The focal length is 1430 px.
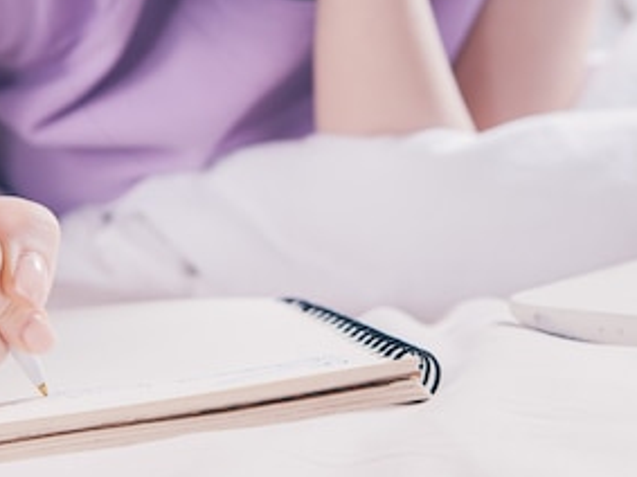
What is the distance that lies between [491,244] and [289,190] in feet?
0.43

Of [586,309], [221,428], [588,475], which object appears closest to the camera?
[588,475]

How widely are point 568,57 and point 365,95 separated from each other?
12.6 inches

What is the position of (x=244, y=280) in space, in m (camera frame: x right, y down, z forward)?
(-0.04, 0.02, 0.85)

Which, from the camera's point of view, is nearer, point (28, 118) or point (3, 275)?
point (3, 275)

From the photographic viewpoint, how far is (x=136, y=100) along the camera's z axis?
997 mm

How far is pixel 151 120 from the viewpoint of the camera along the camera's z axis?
1004 millimetres

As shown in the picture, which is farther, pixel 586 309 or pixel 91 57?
pixel 91 57

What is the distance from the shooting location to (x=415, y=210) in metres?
0.81

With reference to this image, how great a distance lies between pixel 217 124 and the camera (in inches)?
40.1

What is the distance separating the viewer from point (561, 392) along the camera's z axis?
1.73 ft

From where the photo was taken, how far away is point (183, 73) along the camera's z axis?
3.28 feet

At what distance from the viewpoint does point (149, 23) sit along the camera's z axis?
39.5 inches

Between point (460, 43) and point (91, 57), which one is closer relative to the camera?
point (91, 57)

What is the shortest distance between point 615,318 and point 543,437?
0.50ft

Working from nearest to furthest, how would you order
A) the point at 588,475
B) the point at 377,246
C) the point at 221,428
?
the point at 588,475
the point at 221,428
the point at 377,246

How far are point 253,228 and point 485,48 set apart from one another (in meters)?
0.44

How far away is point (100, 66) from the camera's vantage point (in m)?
0.98

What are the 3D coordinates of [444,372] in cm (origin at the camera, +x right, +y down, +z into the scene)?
(5, 6, 60)

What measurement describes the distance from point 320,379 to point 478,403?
0.19ft

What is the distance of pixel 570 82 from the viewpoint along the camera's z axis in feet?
4.02

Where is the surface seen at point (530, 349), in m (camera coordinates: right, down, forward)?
(0.09, 0.05, 0.60)

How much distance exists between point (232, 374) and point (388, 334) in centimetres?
11
